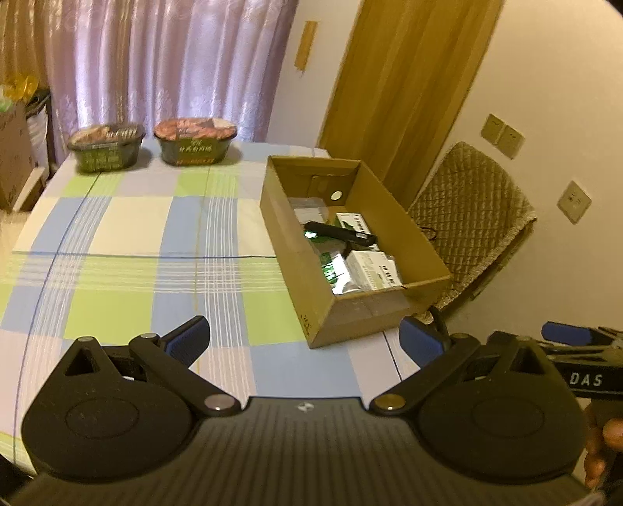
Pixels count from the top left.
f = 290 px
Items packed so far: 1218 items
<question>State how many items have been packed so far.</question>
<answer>1218 items</answer>
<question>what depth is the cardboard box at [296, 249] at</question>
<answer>The depth is 41.8 centimetres.</answer>
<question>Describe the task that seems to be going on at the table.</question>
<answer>packing or unpacking a box</answer>
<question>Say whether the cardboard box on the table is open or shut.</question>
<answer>open</answer>
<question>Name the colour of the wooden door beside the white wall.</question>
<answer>The door is brown.</answer>
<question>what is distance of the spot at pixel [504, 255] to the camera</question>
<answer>It's about 73.9 centimetres away.</answer>
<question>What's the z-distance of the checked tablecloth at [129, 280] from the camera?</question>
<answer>Around 41.1 centimetres.</answer>
